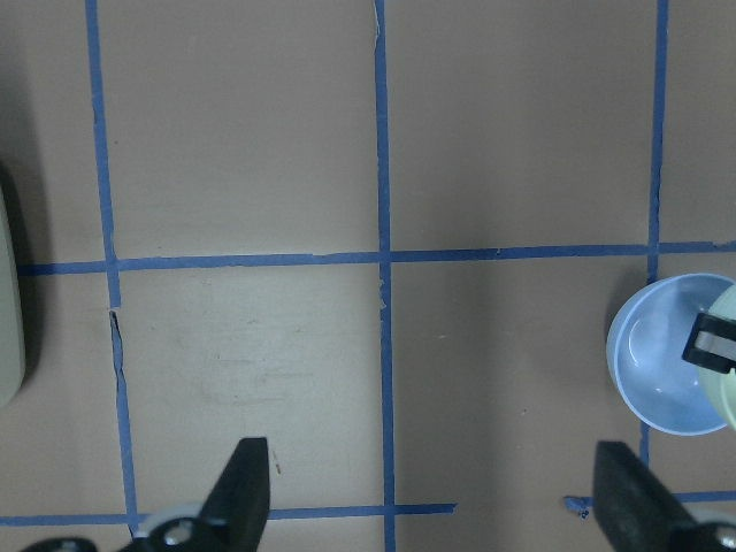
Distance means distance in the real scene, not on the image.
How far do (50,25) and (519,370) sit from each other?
50.7cm

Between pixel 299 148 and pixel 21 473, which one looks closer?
pixel 299 148

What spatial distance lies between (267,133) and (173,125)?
0.08m

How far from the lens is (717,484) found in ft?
1.67

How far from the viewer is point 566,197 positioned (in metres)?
0.47

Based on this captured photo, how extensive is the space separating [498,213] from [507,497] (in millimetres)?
268

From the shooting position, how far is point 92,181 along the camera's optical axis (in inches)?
18.30

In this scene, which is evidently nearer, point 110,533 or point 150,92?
point 150,92

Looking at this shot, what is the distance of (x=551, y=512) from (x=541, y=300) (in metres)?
0.21

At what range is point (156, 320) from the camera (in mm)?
481

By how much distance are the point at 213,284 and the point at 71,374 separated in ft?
0.51

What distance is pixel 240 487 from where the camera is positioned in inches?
4.79

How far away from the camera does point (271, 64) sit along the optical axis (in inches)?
17.87

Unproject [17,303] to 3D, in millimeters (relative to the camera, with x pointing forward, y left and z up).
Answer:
(459, 305, -21)

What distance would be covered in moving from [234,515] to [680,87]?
504 millimetres

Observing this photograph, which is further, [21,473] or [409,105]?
[21,473]

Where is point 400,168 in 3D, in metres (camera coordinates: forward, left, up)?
(0.466, -0.026, 0.096)

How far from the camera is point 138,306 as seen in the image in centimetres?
48.0

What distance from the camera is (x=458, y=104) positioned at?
0.46 meters

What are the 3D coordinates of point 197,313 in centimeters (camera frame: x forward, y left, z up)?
(48.1, 15.6, -3.2)

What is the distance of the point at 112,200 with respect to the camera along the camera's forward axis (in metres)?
0.47
